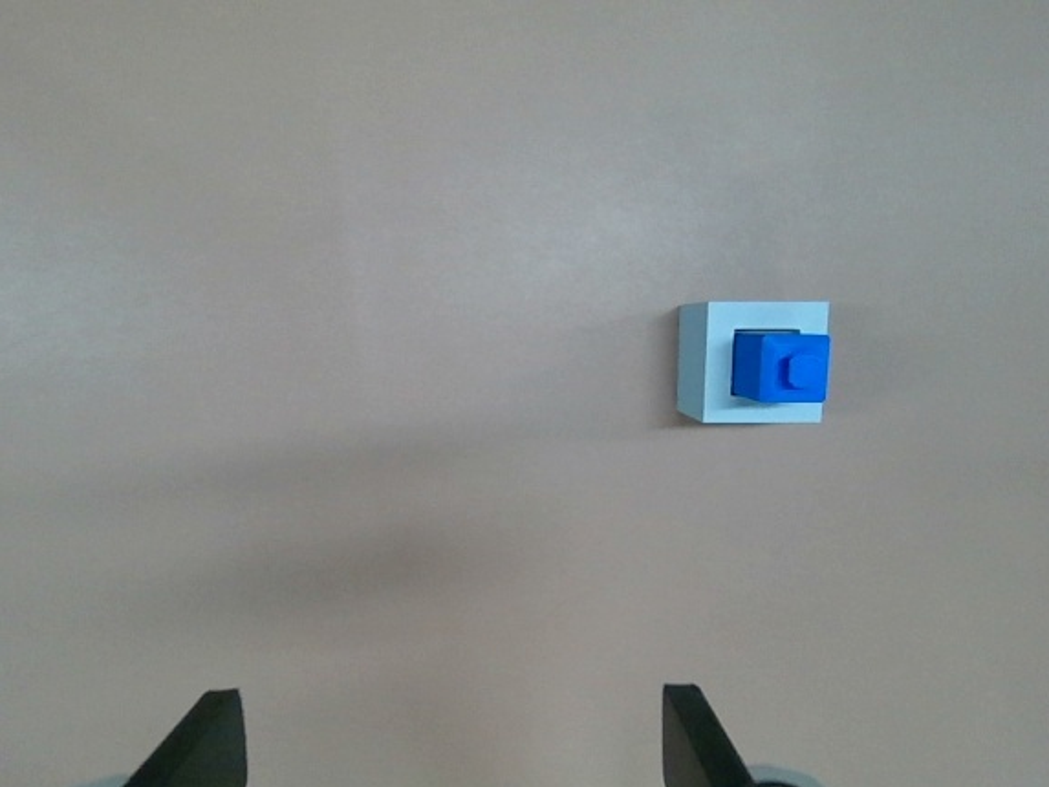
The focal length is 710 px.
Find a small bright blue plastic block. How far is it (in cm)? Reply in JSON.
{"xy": [778, 366], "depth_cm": 48.5}
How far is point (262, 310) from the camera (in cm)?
59.1
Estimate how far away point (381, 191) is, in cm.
57.9
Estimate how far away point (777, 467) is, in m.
0.621
